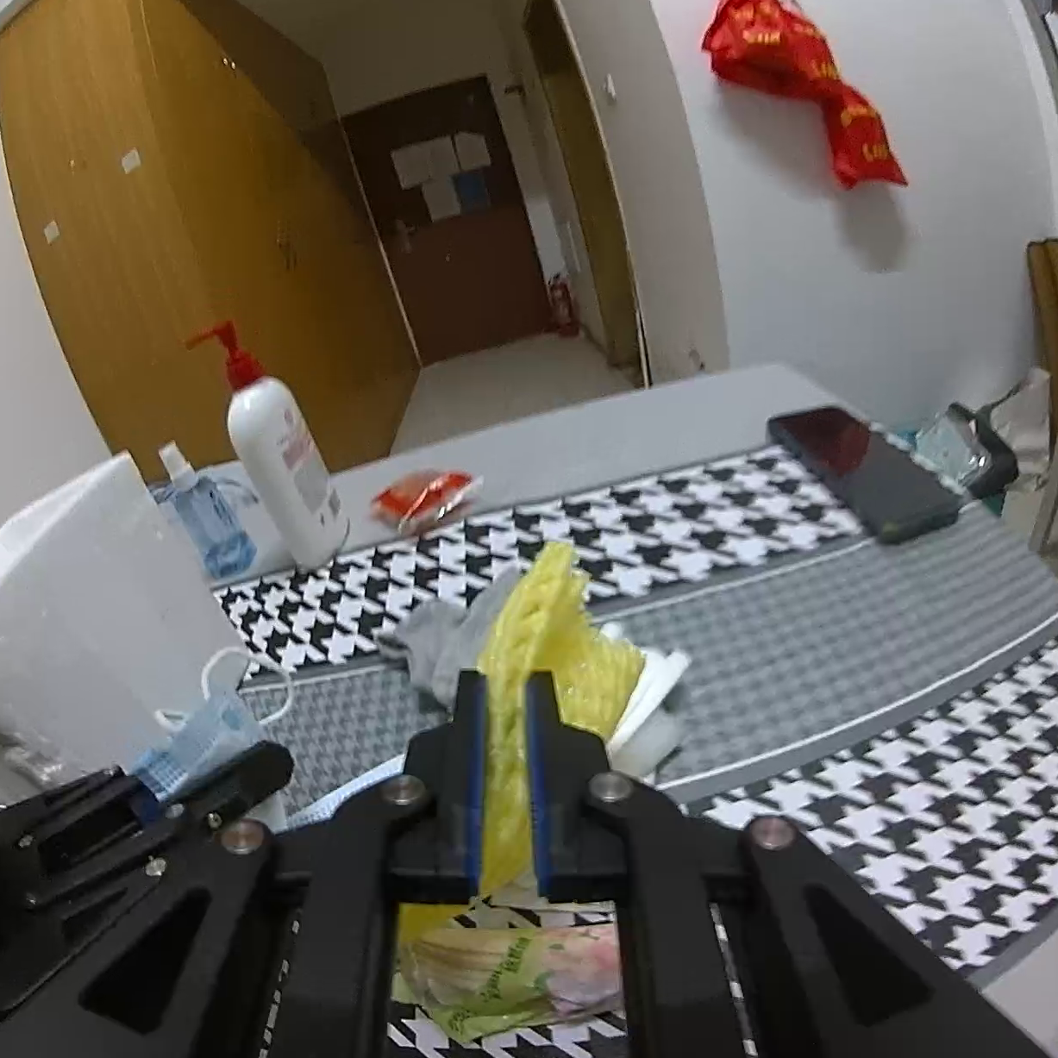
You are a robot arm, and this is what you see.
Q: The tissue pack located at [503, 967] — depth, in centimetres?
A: 11.6 centimetres or so.
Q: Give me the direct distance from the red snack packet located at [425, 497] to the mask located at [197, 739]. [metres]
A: Just about 0.264 metres.
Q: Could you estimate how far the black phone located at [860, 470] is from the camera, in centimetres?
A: The depth is 29.4 centimetres.
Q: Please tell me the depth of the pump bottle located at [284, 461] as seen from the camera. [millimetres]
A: Looks like 350 millimetres.
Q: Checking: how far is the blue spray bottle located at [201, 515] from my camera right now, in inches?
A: Maybe 15.9 inches.
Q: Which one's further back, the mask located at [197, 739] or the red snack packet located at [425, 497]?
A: The red snack packet is the farther one.
